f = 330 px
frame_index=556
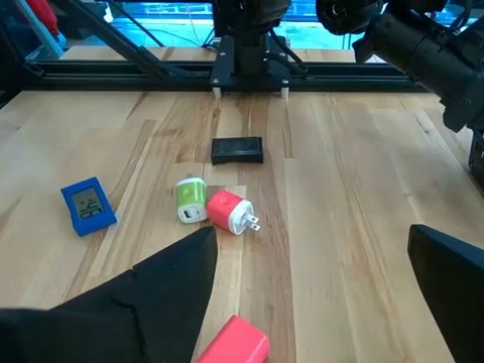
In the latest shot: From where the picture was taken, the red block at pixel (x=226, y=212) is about 0.300 m away.
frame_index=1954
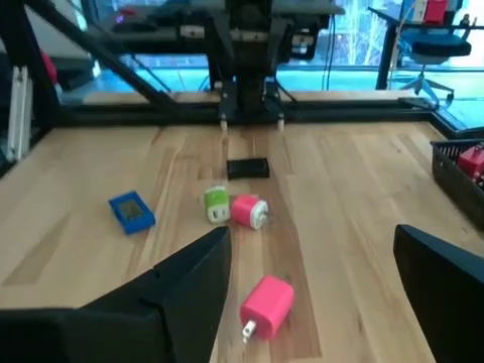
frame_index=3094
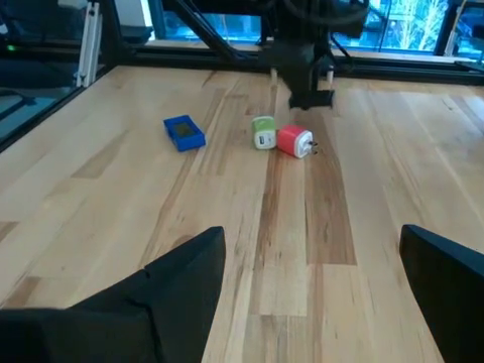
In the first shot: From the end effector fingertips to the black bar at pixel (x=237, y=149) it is 0.295 m.
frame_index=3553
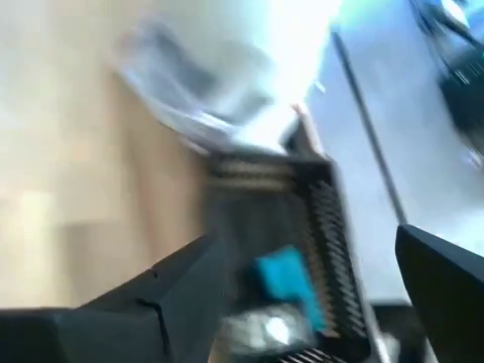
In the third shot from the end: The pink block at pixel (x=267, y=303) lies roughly 0.186 m from the fingertips.
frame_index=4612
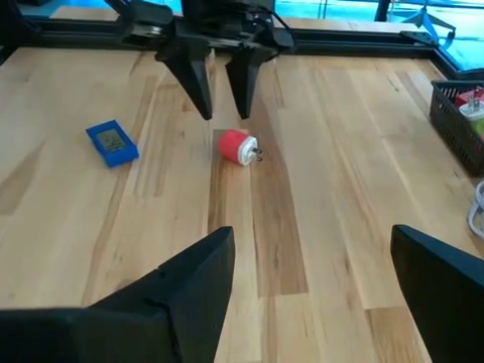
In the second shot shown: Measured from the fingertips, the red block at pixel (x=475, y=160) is 0.410 m away.
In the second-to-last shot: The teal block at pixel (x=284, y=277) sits 0.138 m from the gripper's fingertips.
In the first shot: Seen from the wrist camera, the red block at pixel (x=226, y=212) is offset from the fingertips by 0.068 m to the left.
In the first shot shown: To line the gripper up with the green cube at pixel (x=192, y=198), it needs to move 0.102 m to the left.
